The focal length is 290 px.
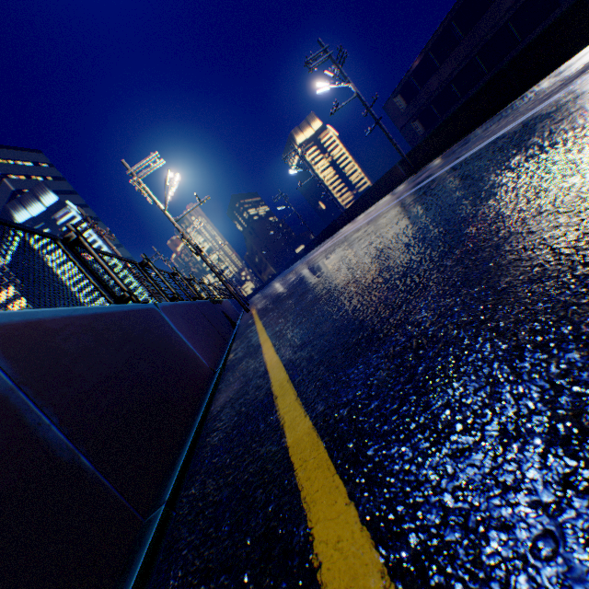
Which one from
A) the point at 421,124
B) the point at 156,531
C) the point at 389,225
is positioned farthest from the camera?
the point at 421,124

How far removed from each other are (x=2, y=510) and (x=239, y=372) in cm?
237

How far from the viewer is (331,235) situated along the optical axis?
37.8m

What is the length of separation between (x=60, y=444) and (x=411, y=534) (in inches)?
58.0

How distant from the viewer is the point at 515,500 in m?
0.53

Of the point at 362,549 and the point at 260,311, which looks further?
the point at 260,311

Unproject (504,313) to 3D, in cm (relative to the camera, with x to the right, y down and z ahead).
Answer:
(71, 6, 99)

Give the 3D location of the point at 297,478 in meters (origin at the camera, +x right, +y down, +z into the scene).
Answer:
(0.01, 0.63, 1.01)

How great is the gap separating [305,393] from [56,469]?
1.11 meters

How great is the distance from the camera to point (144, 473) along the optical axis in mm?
1622

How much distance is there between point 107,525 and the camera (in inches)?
48.4

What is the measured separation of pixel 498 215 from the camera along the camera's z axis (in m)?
1.84

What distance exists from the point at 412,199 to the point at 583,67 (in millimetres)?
3546

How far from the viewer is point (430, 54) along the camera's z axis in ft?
79.6

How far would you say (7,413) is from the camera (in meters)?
1.21

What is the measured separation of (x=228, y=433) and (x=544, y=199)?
225 centimetres

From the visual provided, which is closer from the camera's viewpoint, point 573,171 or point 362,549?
point 362,549

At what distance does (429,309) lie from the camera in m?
1.40

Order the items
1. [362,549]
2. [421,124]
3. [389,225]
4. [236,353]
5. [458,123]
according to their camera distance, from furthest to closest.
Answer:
[421,124], [458,123], [389,225], [236,353], [362,549]

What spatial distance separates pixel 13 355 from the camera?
1.43m

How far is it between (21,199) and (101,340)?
101m

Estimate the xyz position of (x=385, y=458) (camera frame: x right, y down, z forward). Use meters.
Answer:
(0.25, 0.46, 0.82)

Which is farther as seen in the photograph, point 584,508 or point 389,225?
point 389,225
